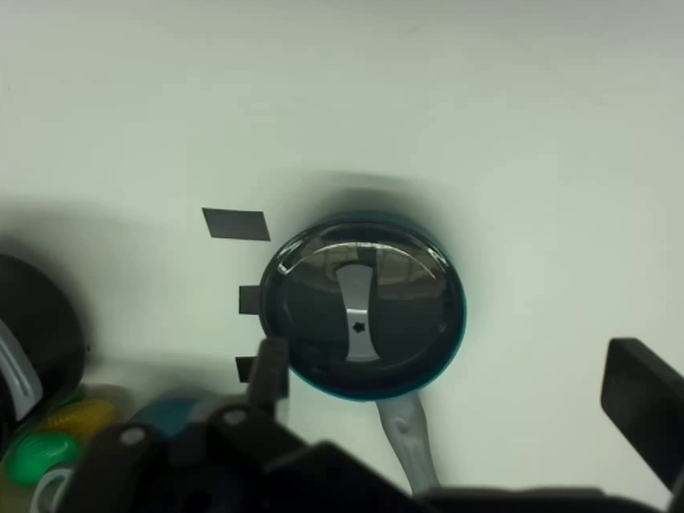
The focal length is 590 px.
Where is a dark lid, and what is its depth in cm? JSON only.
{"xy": [327, 329], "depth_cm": 32.3}
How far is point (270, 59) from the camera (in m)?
0.309
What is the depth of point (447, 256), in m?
0.338
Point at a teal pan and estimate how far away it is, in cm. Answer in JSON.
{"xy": [406, 441], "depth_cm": 35.8}
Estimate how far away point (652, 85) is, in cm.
29.1
